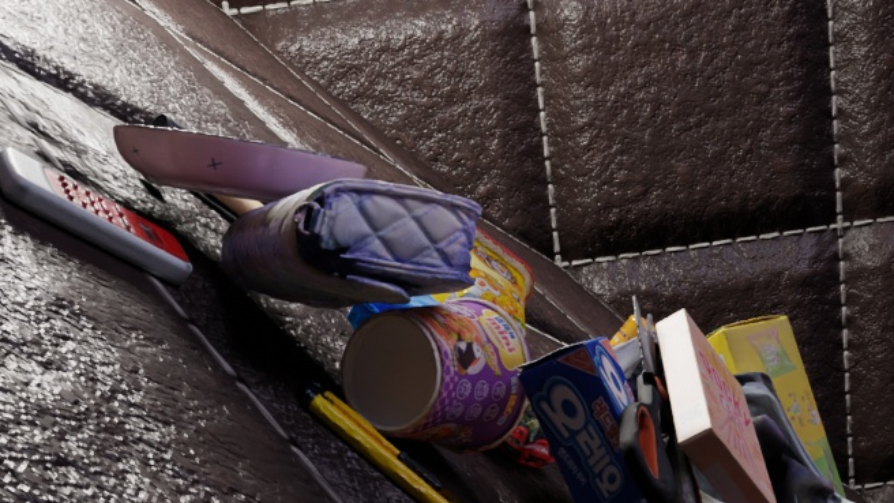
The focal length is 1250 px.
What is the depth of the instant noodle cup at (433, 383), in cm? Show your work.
Opposite edges: (340, 363), (527, 361)
Actual size ≈ 12.8 cm
Apparent size = √((527 − 340)² + (363 − 361)²) = 187 px
Depth = focal length × actual size / apparent size = 1250 × 12.8 / 187 = 85.6 cm
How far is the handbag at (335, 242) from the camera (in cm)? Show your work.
Opposite edges: (222, 242), (474, 242)
Actual size ≈ 17.2 cm
Apparent size = 474 − 222 = 252 px
Depth = focal length × actual size / apparent size = 1250 × 17.2 / 252 = 85.3 cm
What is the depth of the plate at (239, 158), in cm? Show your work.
Opposite edges: (112, 137), (364, 177)
Actual size ≈ 19.3 cm
Apparent size = √((364 − 112)² + (177 − 137)²) = 255 px
Depth = focal length × actual size / apparent size = 1250 × 19.3 / 255 = 94.6 cm
